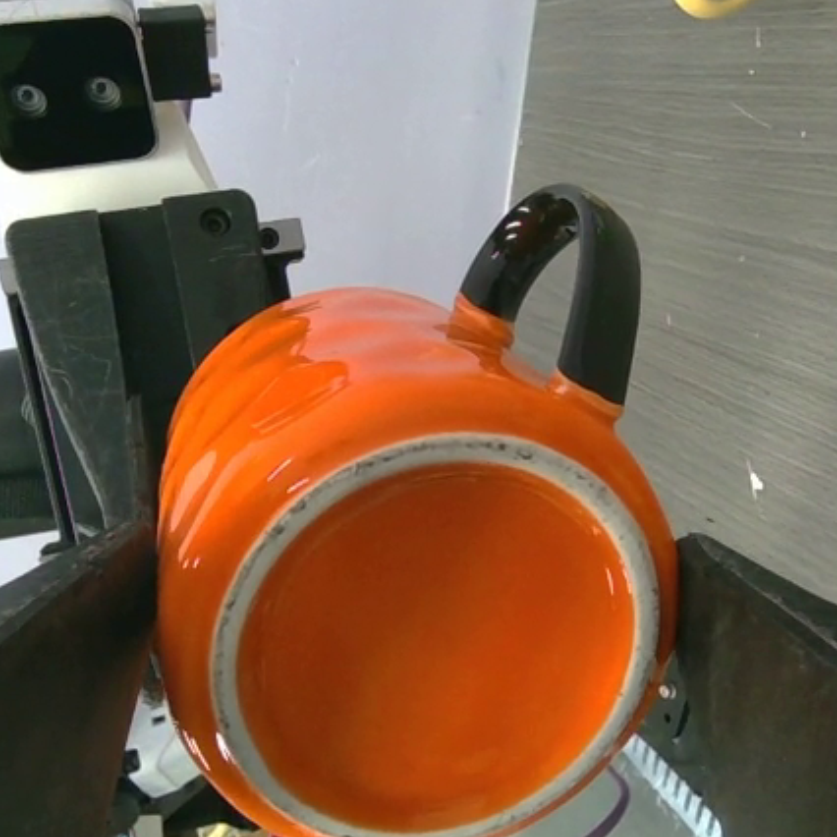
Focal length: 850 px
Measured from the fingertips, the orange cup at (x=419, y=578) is 2.9 centimetres away.
